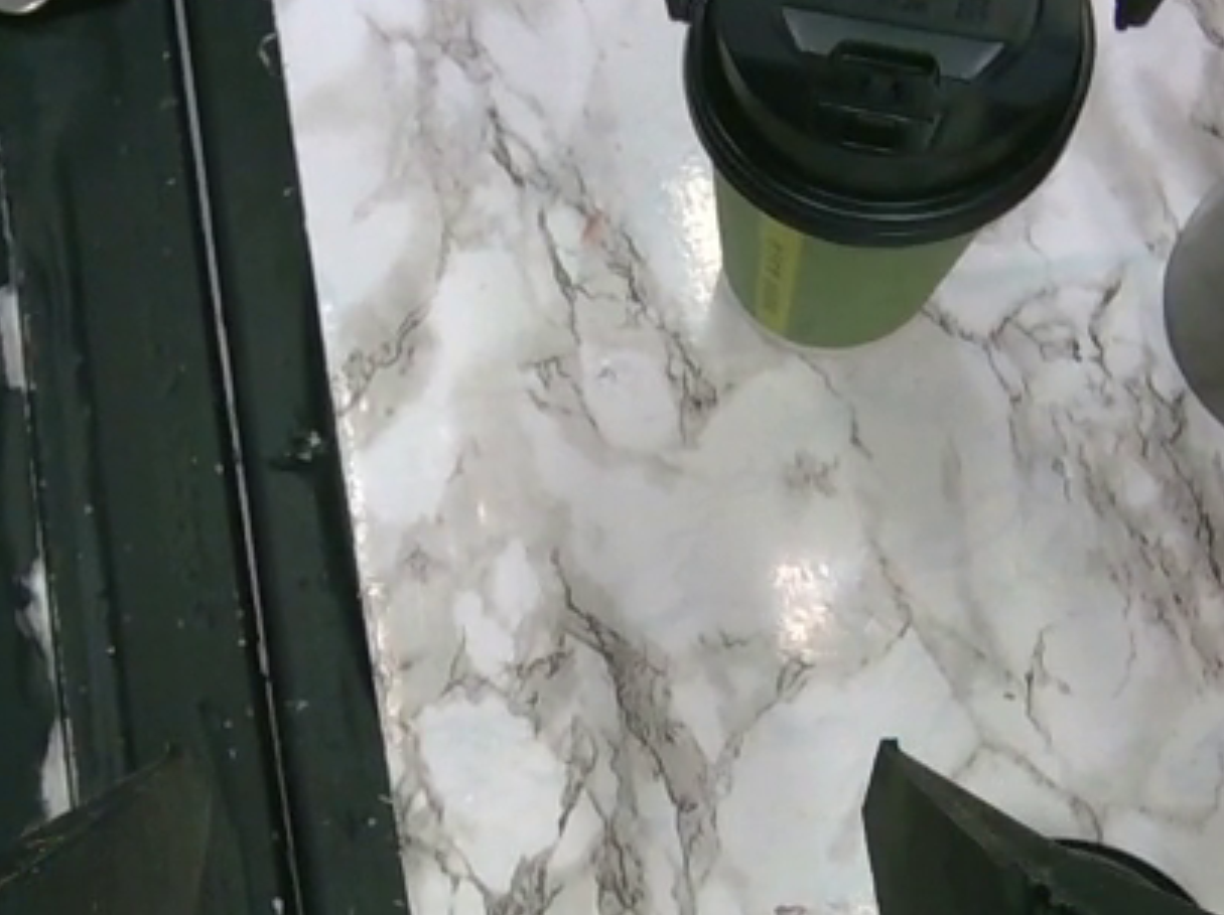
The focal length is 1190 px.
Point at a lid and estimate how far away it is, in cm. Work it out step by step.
Location: (890, 58)
Endpoints: (687, 75), (1086, 75)
Apparent size = 1086 - 687 = 399 px
Actual size: about 8.5 cm
Depth = focal length * actual size / apparent size = 1190 * 8.5 / 399 = 25.4 cm
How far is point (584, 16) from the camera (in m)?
0.391
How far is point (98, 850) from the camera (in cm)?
11.6
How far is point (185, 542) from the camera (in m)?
0.374
